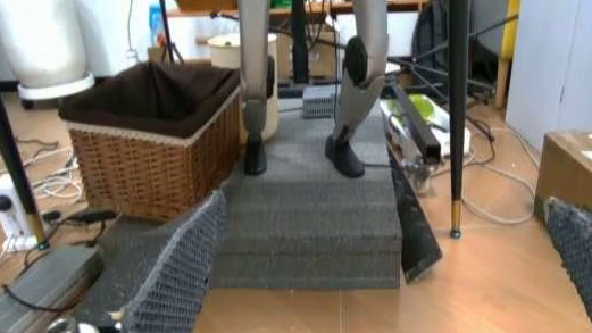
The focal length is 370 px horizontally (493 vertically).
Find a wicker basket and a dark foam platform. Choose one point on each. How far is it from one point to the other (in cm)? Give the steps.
Wicker basket: pixel (141, 174), depth: about 88.3 cm
Dark foam platform: pixel (308, 227), depth: about 89.3 cm
Gap in the image plane: about 41.5 cm
Depth gap = 89.3 - 88.3 = 1.0 cm
Distance = sqrt(gap in the image plane^2 + depth gap^2) = sqrt(41.5^2 + 1.0^2) = 41.5 cm
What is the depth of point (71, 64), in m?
2.095
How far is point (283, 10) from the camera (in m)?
1.997
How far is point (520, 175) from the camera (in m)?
1.297
